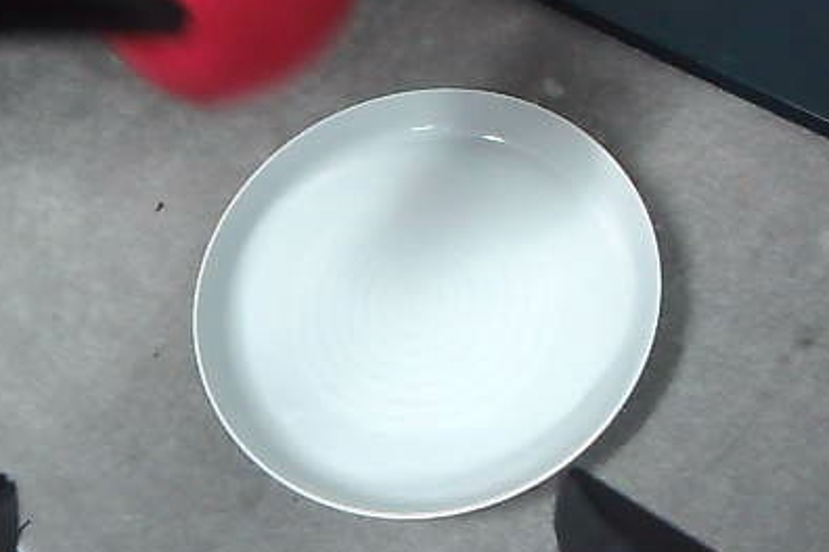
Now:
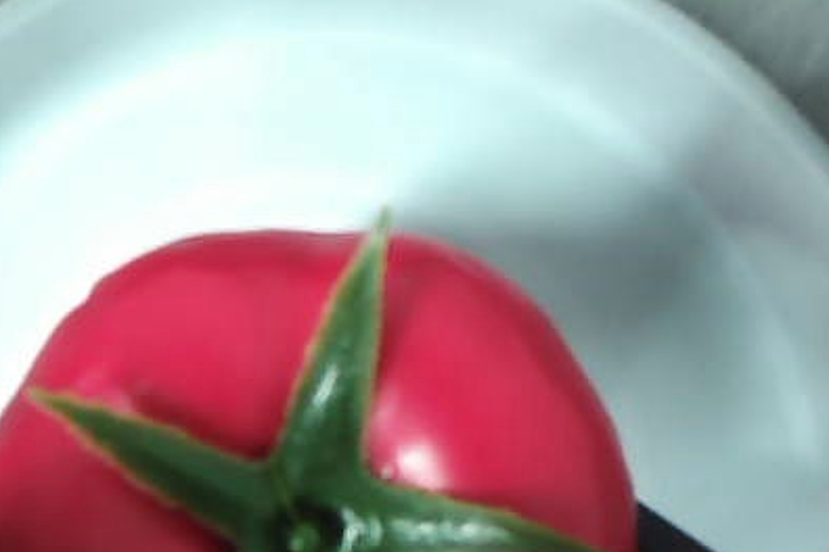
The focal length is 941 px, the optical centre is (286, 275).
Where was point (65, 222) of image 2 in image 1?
[312, 219]
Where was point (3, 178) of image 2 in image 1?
[285, 207]
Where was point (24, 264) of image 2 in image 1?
[296, 237]
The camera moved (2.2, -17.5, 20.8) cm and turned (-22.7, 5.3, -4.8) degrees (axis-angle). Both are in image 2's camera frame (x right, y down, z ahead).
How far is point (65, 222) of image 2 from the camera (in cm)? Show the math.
In image 1: (312, 219)
Lens distortion: small
Without the rotation = (312, 219) rotated by (22.7, -5.3, 4.8) degrees = (244, -187)
Disparity in y = -187 − 222 = -409 px
Pixels from centre = -187 − 275 = -462 px
Depth = (focal length × move down − pixels from centre × move ahead) ÷ disparity = (941 × (-17.5) − (-462) × 20.8) ÷ (-409) = (-16467.5 − (-9609.6)) ÷ (-409) = -6857.9 ÷ (-409) = 16.8 cm
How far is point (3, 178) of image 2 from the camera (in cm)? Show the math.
In image 1: (285, 207)
Lens distortion: small
Without the rotation = (285, 207) rotated by (22.7, -5.3, 4.8) degrees = (215, -206)
Disparity in y = -206 − 178 = -384 px
Pixels from centre = -206 − 275 = -481 px
Depth = (focal length × move down − pixels from centre × move ahead) ÷ disparity = (941 × (-17.5) − (-481) × 20.8) ÷ (-384) = (-16467.5 − (-10004.8)) ÷ (-384) = -6462.7 ÷ (-384) = 16.8 cm
